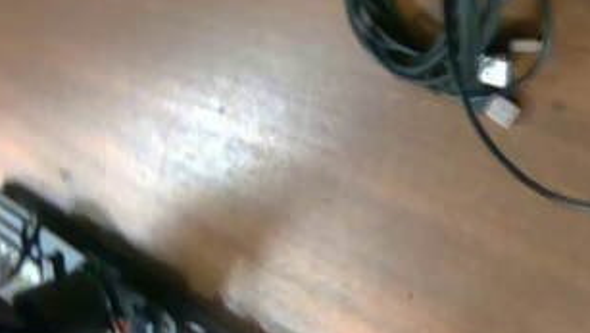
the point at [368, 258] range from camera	37.4cm
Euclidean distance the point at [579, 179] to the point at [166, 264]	34.6cm
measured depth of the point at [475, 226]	31.9cm
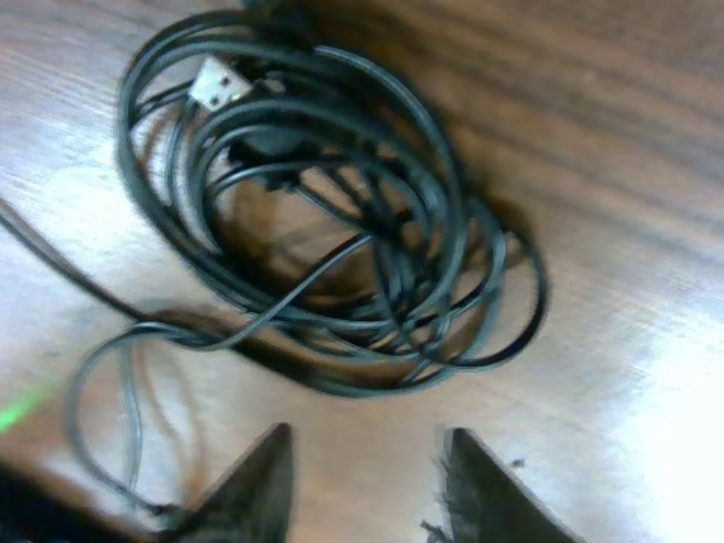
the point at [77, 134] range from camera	17.1cm
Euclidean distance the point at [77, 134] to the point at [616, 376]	19.4cm
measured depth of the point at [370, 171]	12.5cm
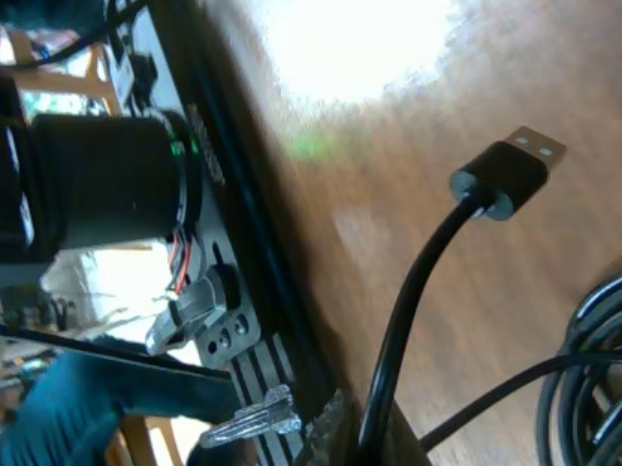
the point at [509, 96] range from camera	14.3cm
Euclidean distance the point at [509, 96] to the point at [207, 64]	19.1cm
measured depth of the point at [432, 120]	16.7cm
